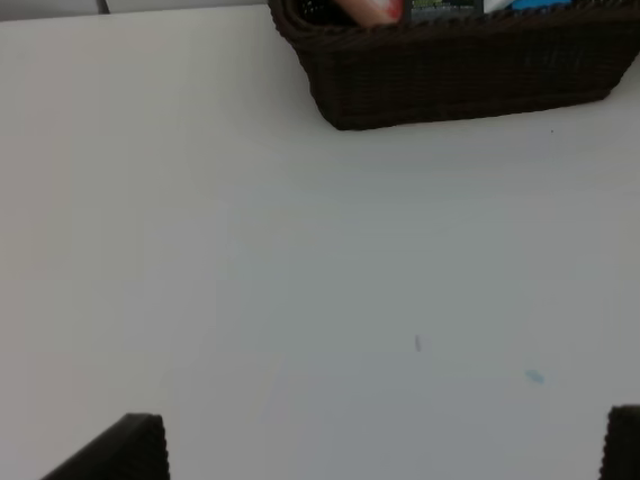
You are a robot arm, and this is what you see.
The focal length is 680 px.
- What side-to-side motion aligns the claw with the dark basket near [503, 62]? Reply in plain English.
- Around 0.082 meters right.
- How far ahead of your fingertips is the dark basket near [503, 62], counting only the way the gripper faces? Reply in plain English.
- Around 0.329 meters to go.
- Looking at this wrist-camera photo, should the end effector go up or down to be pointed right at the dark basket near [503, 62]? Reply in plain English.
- Up, in the image.
